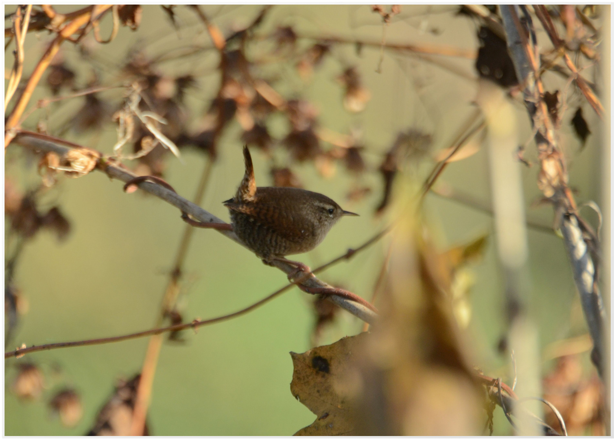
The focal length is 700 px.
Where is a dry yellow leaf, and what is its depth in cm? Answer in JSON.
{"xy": [325, 385], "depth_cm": 34.0}
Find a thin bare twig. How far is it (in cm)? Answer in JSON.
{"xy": [196, 321], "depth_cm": 38.3}
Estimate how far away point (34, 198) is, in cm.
51.2
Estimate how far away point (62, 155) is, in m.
0.408
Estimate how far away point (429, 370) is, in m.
0.209
